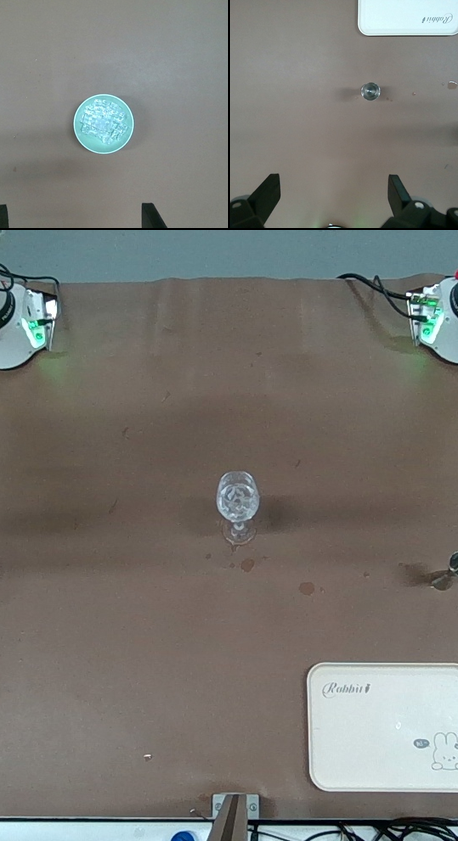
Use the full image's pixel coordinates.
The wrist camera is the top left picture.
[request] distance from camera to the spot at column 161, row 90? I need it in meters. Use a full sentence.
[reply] The estimated depth of the spot at column 161, row 90 from the camera is 0.561 m.
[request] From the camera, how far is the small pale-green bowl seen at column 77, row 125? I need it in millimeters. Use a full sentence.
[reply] The distance between the lens and the small pale-green bowl seen at column 77, row 125 is 526 mm.
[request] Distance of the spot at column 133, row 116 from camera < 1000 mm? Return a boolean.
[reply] True
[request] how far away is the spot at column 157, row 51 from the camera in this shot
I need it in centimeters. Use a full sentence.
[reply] The camera is separated from the spot at column 157, row 51 by 55.3 cm.
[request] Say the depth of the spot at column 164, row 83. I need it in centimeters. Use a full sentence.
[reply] From where the picture was taken, the spot at column 164, row 83 is about 56.0 cm away.
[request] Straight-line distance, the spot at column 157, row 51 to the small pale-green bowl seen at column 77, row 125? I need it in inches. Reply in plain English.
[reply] Straight-line distance, the spot at column 157, row 51 to the small pale-green bowl seen at column 77, row 125: 10.1 in.
